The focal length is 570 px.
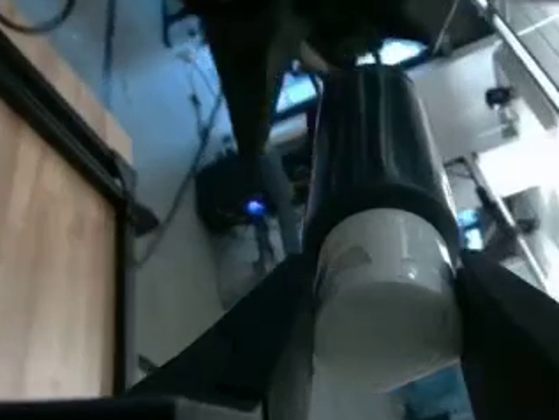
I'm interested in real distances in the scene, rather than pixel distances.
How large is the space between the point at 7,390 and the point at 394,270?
1.694ft

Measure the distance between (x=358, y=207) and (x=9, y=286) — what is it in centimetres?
53.7

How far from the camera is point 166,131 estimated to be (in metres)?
3.604

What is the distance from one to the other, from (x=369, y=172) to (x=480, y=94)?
483.4cm

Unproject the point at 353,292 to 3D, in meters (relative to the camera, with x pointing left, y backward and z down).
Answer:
(-0.013, -0.096, 0.014)

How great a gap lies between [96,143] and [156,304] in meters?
2.018

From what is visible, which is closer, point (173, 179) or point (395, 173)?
point (395, 173)

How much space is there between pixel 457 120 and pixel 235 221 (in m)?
2.104

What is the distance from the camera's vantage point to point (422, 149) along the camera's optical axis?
132mm

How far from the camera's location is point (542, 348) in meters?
0.066

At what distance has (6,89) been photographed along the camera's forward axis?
666 millimetres

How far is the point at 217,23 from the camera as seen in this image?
0.305 metres

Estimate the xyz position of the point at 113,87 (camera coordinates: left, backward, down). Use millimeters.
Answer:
(863, -3112, -650)

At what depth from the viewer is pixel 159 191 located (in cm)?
318.8

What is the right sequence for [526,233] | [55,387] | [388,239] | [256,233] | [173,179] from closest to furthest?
[388,239] → [55,387] → [173,179] → [256,233] → [526,233]

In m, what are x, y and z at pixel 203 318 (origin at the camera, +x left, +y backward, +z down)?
(0.395, -3.169, 0.577)

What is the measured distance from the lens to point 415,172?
0.120m

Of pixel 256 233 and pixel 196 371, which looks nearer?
pixel 196 371

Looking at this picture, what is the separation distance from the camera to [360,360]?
4.00 inches

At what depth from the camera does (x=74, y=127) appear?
774 millimetres

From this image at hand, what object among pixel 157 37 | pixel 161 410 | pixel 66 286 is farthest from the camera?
pixel 157 37

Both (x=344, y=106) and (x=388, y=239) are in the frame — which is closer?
(x=388, y=239)

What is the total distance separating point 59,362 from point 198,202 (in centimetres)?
310.5
